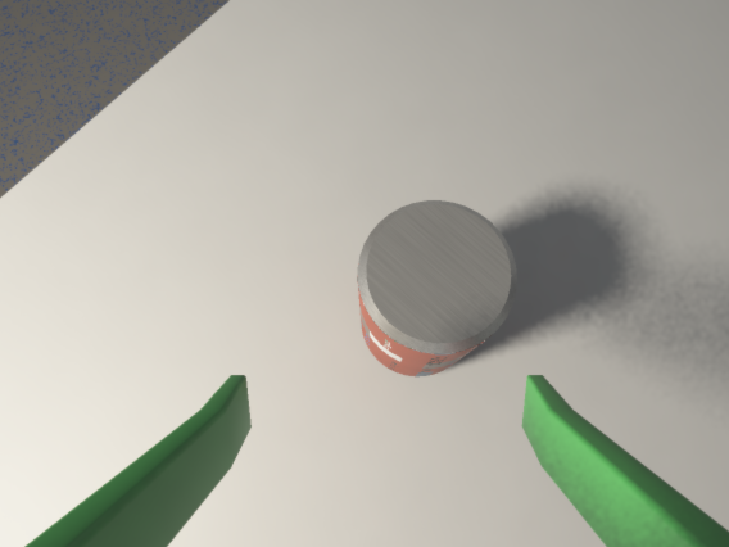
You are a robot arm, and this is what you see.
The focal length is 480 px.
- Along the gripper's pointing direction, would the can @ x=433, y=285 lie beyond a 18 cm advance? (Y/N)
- N
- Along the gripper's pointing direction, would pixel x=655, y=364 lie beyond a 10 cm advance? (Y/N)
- Y
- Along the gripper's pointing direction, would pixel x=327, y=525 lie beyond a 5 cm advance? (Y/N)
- Y
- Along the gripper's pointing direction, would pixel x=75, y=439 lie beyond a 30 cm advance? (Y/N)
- N
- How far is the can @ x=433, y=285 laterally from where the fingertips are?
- Probably 0.021 m right.
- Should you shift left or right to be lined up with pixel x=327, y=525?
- Left, no doubt.
